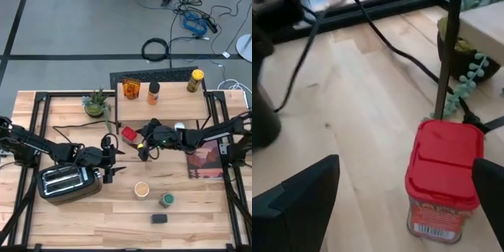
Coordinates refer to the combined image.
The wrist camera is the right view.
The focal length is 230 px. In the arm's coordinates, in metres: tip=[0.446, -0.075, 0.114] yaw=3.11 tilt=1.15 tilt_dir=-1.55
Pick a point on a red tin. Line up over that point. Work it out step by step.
Red tin: pixel (442, 178)
Going straight down, the gripper lands at: (413, 246)
Gap right in the image ≈ 0.022 m
Gap up in the image ≈ 0.014 m
Image right, in the arm's axes = (cos(yaw), sin(yaw)) = (cos(3.11), sin(3.11)) = (-1.000, 0.032)
Image up, in the arm's axes = (-sin(yaw), cos(yaw)) = (-0.032, -1.000)
Move = gap right × image right + gap up × image up = 0.022 × (-1.000, 0.032) + 0.014 × (-0.032, -1.000) = (-0.022, -0.013) m
Target = tip + move = (0.446, -0.075) + (-0.022, -0.013) = (0.424, -0.088) m
Distance to move = √((-0.022)² + (-0.013)²) = 0.026 m
Lined up before the move (within 0.02 m)? 0.026 ≥ 0.02, so no
